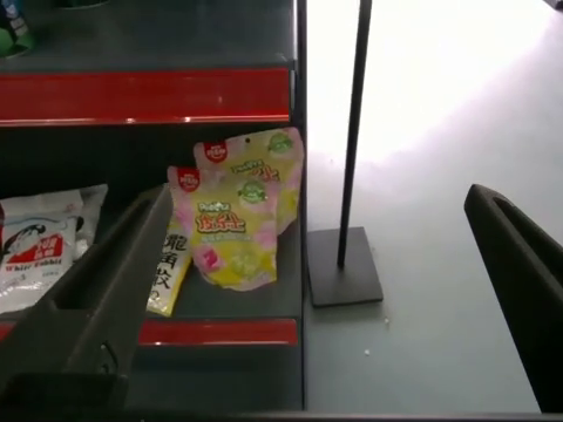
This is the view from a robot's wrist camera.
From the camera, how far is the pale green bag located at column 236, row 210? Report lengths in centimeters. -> Estimated at 56.3 cm.
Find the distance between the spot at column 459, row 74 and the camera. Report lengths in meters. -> Maybe 2.019 m.
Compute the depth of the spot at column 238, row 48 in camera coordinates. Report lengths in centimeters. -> It's roughly 32.2 cm from the lens.
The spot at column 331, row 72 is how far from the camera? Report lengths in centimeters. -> I'd say 202.3 cm.
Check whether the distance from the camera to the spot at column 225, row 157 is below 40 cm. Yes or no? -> No.
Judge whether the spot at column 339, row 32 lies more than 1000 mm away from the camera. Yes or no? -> Yes.
